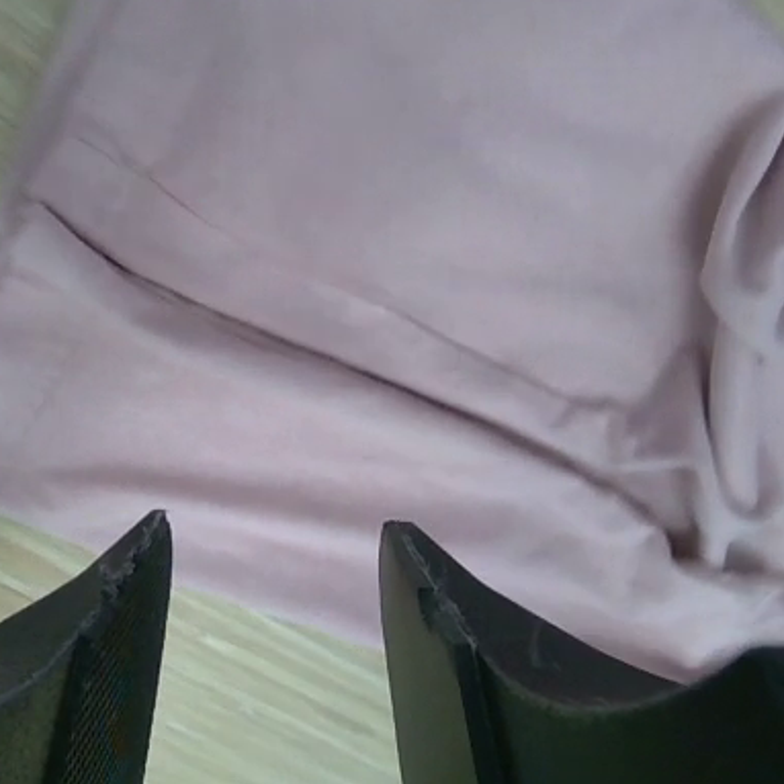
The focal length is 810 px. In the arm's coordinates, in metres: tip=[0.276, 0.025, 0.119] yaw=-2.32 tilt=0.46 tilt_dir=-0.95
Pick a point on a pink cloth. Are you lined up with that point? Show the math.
Pink cloth: pixel (475, 238)
Where the gripper would land: (249, 345)
Offset right in the image ≈ 0.067 m
Offset up in the image ≈ 0.032 m
Image right, in the arm's axes = (cos(yaw), sin(yaw)) = (cos(-2.32), sin(-2.32)) = (-0.681, -0.732)
Image up, in the arm's axes = (-sin(yaw), cos(yaw)) = (0.732, -0.681)
Move = offset right * image right + offset up * image up = 0.067 * (-0.681, -0.732) + 0.032 * (0.732, -0.681) = (-0.022, -0.071) m
Target = tip + move = (0.276, 0.025) + (-0.022, -0.071) = (0.254, -0.046) m
Length of the move = sqrt((-0.022)^2 + (-0.071)^2) = 0.074 m
Lined up (within 0.02 m)? 0.074 >= 0.02, so no
